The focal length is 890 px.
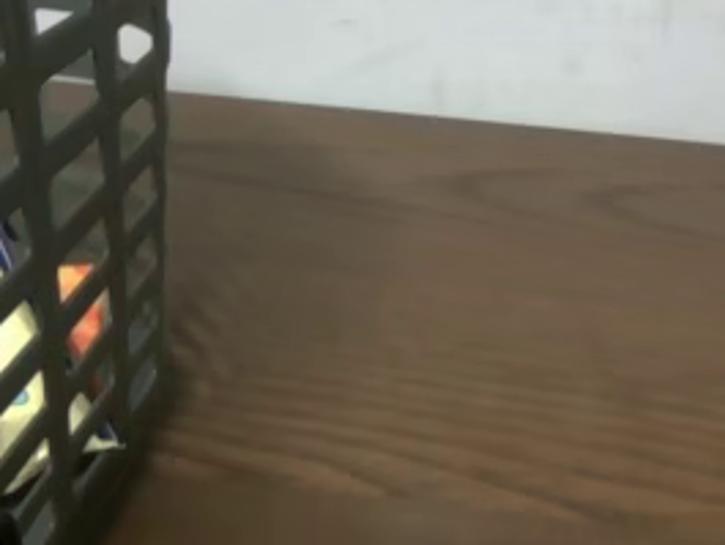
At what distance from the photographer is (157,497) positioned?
0.319 meters

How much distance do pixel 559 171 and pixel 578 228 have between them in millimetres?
68

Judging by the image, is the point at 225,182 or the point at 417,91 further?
the point at 417,91

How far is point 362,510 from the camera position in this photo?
12.30 inches

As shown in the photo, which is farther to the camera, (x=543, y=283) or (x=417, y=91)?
(x=417, y=91)

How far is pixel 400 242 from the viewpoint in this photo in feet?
1.510

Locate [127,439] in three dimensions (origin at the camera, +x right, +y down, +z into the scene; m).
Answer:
(-0.078, 0.056, 0.308)

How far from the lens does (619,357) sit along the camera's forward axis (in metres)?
0.383

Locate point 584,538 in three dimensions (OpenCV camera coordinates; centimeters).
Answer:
(7.7, 9.1, 30.2)

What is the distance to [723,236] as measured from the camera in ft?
1.539

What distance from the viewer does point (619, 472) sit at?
0.326 m

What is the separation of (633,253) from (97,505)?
0.288 metres

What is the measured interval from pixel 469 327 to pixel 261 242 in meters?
0.122

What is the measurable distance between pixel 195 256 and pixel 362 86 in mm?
215

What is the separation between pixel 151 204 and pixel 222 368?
0.371ft

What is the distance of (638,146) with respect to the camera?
0.562 m

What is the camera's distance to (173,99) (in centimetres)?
61.0

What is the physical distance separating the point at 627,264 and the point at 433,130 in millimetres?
181

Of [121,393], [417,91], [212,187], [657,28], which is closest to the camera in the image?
[121,393]

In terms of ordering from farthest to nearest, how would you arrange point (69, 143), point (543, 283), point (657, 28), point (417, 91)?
point (417, 91) → point (657, 28) → point (543, 283) → point (69, 143)

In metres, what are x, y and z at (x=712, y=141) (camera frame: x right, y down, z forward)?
(0.236, -0.088, 0.577)

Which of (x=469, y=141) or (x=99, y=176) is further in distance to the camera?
(x=469, y=141)

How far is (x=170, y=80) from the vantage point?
2.073ft
